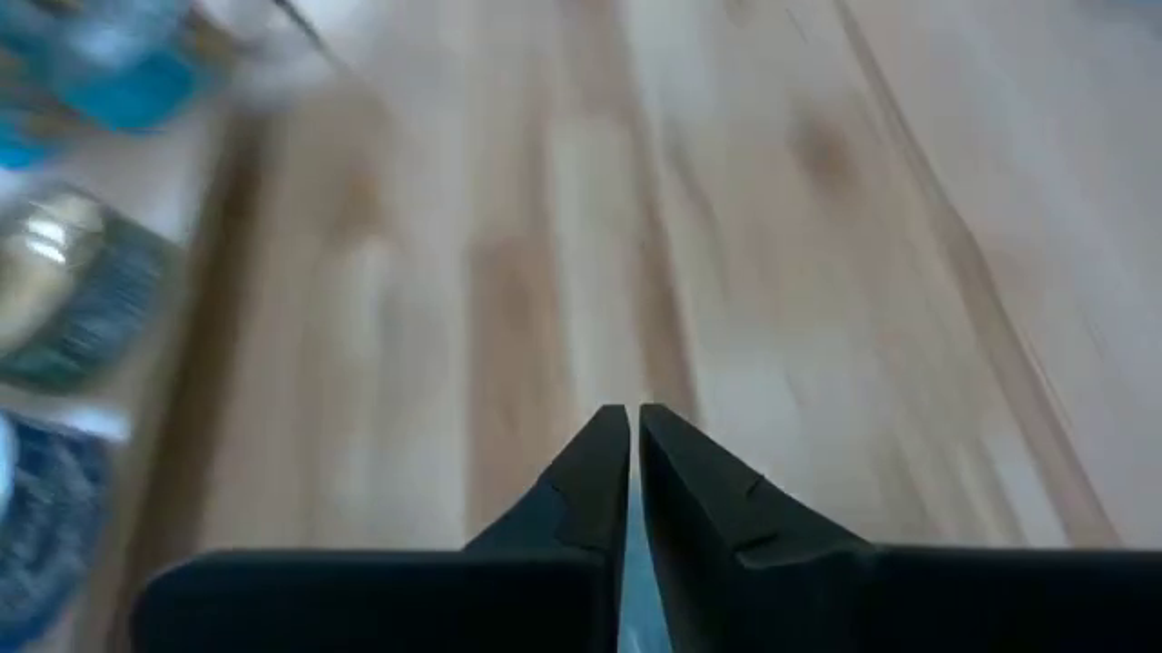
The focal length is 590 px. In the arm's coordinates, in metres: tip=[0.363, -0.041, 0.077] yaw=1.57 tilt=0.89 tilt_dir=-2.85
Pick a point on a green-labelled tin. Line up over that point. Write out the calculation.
Green-labelled tin: at (82, 260)
Where the gripper would land: (711, 518)
Error right in the picture ~ -0.213 m
Error up in the picture ~ 0.093 m
Picture right, in the arm's axes = (cos(yaw), sin(yaw)) = (cos(1.57), sin(1.57)) = (0.001, 1.000)
Picture up, in the arm's axes = (-sin(yaw), cos(yaw)) = (-1.000, 0.001)
Move = error right * picture right + error up * picture up = -0.213 * (0.001, 1.000) + 0.093 * (-1.000, 0.001) = (-0.093, -0.213) m
New position = tip + move = (0.363, -0.041) + (-0.093, -0.213) = (0.270, -0.254) m
Length of the move = sqrt((-0.093)**2 + (-0.213)**2) = 0.232 m
Lined up already (within 0.02 m)? 0.232 >= 0.02, so no
